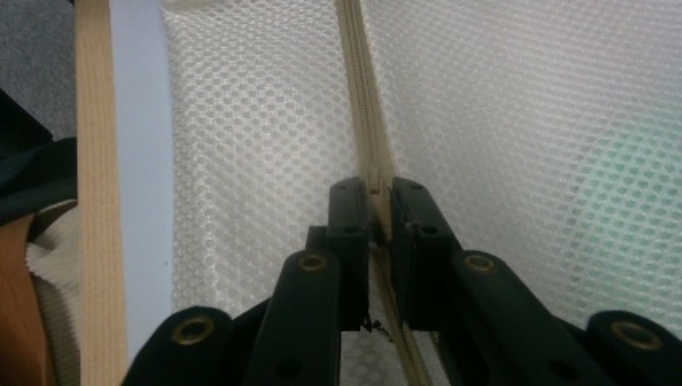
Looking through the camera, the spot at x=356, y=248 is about 0.08 meters away.
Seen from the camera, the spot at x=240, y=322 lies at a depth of 0.06 meters.
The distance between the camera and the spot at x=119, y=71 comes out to 0.14 meters.
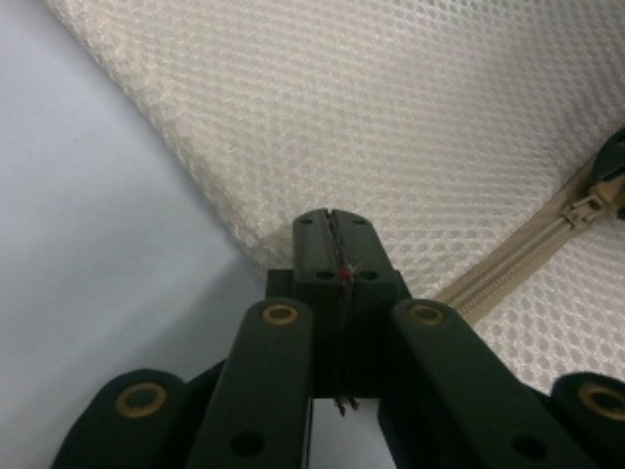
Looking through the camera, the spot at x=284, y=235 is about 0.10 meters away.
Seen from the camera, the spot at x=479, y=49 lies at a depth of 0.15 meters.
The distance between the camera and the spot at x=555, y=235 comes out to 0.13 meters.
